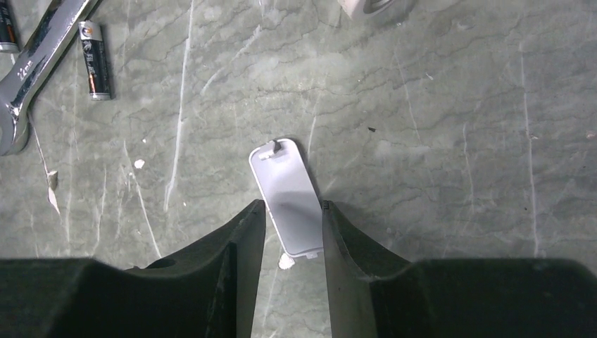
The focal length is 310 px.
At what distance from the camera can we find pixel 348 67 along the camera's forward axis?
136 mm

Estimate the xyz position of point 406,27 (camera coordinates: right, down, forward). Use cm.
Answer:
(4.2, -5.8, 12.6)

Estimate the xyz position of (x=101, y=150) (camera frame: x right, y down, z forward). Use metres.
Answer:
(-0.128, -0.011, 0.192)

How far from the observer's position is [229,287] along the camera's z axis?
0.076m

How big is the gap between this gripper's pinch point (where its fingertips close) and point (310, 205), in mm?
10

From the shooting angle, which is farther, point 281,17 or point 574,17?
point 281,17

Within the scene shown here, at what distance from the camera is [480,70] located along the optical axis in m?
0.121

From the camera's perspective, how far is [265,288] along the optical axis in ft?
0.578

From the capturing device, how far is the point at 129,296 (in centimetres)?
3.9

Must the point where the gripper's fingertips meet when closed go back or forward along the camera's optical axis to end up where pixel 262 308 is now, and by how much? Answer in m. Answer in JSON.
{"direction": "forward", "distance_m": 0.031}

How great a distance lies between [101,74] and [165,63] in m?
0.040

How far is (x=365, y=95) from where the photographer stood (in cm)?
13.6

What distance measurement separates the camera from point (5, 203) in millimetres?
233

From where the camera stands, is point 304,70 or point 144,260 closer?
point 304,70

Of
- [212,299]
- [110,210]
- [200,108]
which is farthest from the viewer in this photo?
[110,210]

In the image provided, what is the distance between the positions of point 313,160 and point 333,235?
2.27 inches

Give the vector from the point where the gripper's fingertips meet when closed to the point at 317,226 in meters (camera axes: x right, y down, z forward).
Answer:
(0.012, 0.011, 0.007)

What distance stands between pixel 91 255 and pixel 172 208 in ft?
0.290

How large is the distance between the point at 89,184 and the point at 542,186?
0.830 feet

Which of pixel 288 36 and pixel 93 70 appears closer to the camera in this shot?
pixel 288 36

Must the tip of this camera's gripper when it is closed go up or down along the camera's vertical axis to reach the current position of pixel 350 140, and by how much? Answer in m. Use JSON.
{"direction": "up", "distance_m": 0.031}

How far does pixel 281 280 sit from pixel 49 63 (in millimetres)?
189

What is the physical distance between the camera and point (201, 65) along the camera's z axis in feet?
0.517

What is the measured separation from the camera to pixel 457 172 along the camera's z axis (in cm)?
13.2

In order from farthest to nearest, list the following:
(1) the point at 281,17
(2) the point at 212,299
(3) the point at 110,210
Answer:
1. (3) the point at 110,210
2. (1) the point at 281,17
3. (2) the point at 212,299

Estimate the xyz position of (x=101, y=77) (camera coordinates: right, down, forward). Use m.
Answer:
(-0.114, -0.051, 0.171)

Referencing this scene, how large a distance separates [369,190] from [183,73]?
114 millimetres
